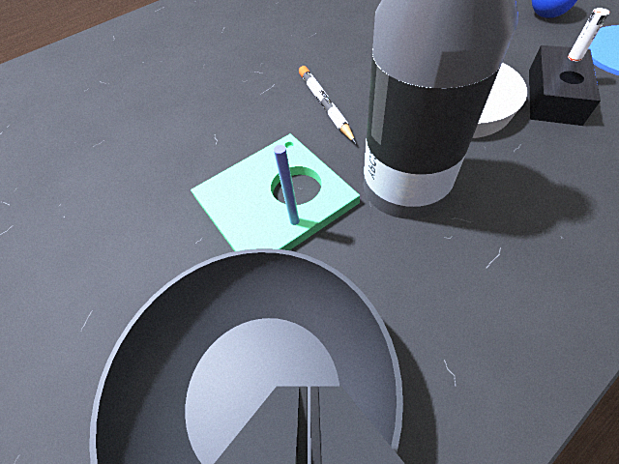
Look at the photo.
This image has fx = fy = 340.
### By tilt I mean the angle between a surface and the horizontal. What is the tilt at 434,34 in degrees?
60

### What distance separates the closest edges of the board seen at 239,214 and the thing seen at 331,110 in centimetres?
3.7

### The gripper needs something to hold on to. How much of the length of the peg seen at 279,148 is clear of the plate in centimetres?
7.0

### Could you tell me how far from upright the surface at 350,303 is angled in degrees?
21

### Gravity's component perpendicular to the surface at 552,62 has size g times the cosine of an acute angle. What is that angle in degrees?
0

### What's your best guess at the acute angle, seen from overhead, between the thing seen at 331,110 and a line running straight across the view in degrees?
68

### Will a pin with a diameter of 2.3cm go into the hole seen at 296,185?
Yes.

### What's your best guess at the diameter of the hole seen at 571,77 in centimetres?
1.8

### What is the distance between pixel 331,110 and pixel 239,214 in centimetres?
13.5

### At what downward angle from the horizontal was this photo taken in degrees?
56

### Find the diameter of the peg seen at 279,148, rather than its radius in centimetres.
0.7

